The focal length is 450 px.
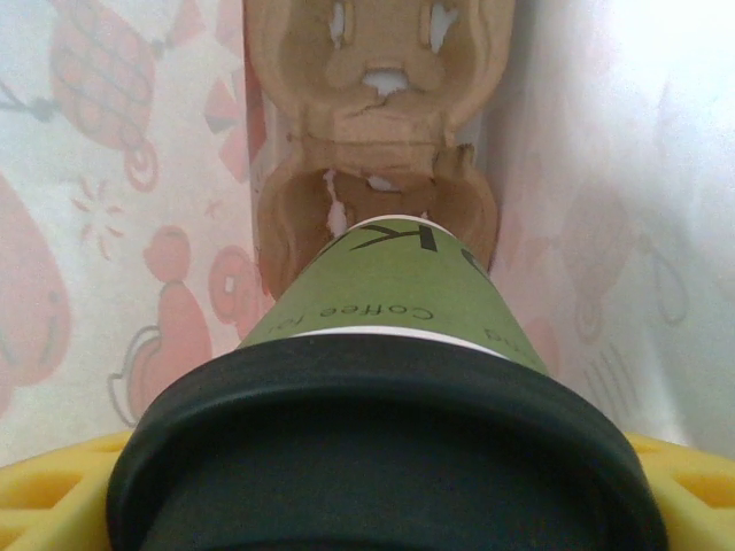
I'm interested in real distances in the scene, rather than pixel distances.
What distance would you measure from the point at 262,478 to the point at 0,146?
0.294m

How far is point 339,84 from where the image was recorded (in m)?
0.214

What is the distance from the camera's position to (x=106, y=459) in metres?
0.074

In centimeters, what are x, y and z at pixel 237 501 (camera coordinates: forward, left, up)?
(5.1, 1.5, -2.5)

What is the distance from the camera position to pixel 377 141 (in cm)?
19.9

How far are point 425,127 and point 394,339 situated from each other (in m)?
0.155

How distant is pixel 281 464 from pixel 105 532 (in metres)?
0.032

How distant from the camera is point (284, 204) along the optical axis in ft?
0.718

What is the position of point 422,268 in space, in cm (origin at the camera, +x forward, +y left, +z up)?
(9.5, -1.1, 0.3)

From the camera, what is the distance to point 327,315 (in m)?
0.074

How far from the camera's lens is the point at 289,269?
23.7 cm

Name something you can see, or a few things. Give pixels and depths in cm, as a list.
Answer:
- black lid [385,458]: 5.2 cm
- takeout coffee [391,299]: 7.8 cm
- brown cardboard carrier [373,138]: 19.9 cm

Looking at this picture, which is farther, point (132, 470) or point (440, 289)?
point (440, 289)

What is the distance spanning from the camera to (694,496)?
0.062 meters

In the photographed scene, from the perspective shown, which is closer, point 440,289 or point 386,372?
point 386,372

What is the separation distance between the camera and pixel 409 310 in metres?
0.074

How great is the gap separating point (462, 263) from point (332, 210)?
0.146m

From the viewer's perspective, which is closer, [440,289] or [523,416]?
[523,416]
